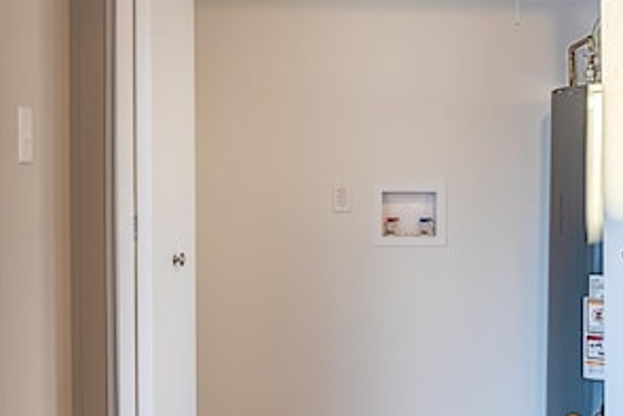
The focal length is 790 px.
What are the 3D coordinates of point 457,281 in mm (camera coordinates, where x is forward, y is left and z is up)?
(3281, -617, -310)

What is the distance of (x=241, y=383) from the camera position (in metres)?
3.32

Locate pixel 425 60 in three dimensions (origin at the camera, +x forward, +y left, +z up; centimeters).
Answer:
(325, -48, 62)

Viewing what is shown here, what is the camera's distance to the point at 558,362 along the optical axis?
3043mm

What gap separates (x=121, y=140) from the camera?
1.97m

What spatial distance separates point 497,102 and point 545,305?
0.88 m

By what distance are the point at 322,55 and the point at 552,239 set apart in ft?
3.96

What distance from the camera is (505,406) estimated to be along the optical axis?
3.28m

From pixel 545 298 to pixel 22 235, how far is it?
7.16ft

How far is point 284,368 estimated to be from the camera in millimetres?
3314

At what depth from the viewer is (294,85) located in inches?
129

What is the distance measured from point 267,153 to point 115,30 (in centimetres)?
128

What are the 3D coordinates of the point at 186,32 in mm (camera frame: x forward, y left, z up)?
(2278, 354, 505)

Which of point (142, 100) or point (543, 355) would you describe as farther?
point (543, 355)

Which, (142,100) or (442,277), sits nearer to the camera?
(142,100)

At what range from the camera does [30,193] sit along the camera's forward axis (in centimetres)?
193

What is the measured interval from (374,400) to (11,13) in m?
2.16

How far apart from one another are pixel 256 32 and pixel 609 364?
1889mm

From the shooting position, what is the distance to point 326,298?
330 centimetres

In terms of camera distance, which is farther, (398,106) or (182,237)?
(398,106)

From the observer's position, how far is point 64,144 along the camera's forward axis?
2189mm
